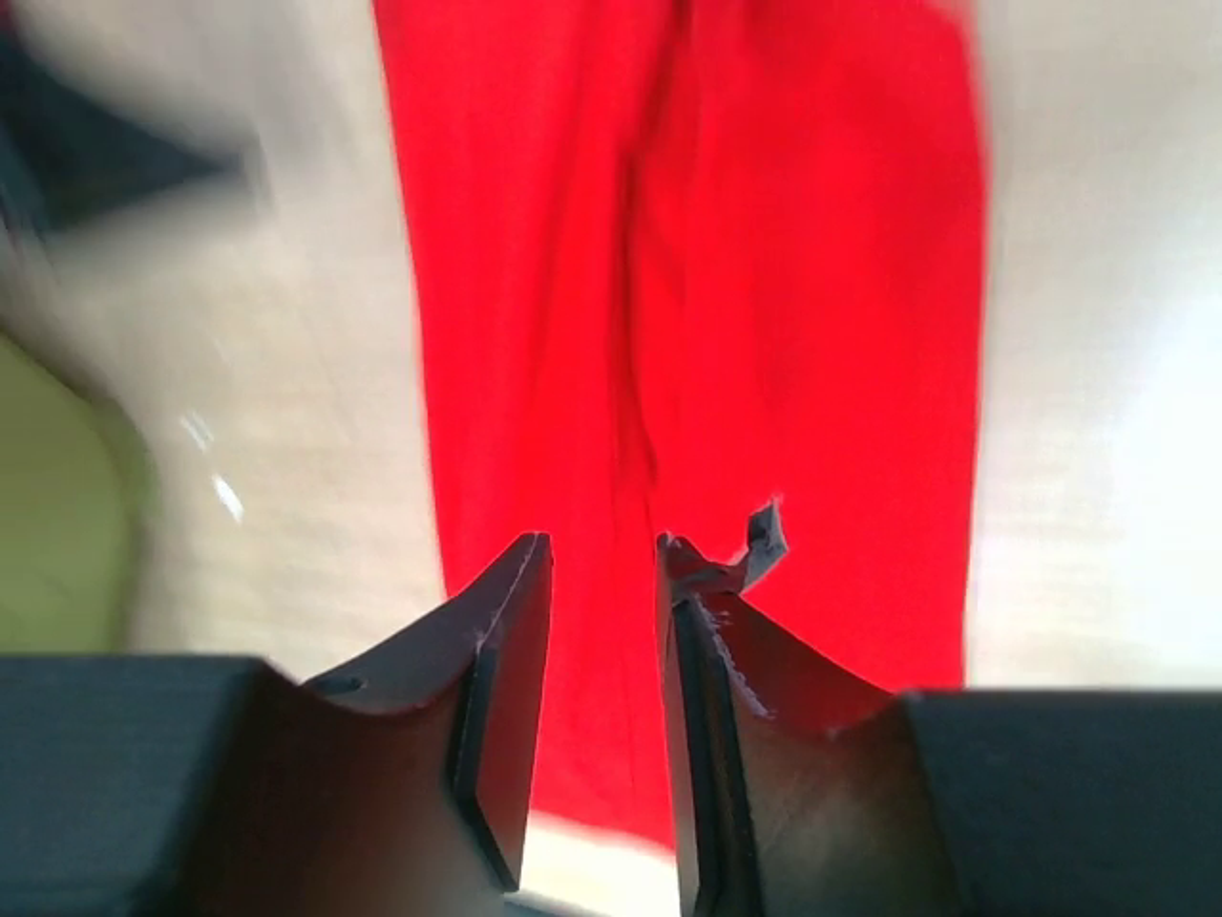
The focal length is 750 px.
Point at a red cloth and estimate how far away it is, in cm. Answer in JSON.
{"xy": [697, 228], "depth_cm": 26.9}
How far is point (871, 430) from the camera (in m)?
0.265
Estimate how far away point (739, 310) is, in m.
0.272
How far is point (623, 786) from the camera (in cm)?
37.1
